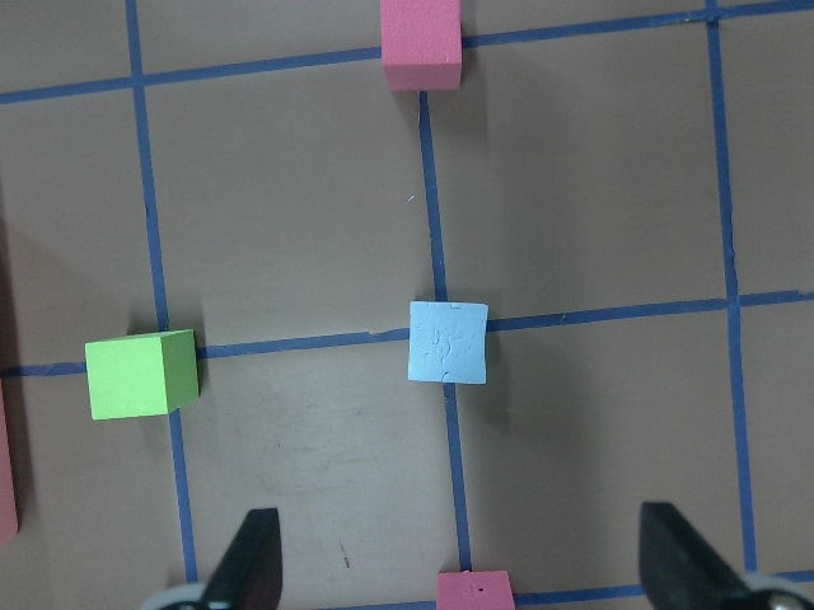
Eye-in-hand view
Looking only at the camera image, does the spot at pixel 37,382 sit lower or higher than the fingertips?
Higher.
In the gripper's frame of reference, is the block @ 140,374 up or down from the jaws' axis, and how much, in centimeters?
2.6 cm down.
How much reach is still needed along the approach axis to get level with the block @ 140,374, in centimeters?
Approximately 28.6 cm.
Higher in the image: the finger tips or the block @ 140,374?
The block @ 140,374.
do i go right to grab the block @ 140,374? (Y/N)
N.
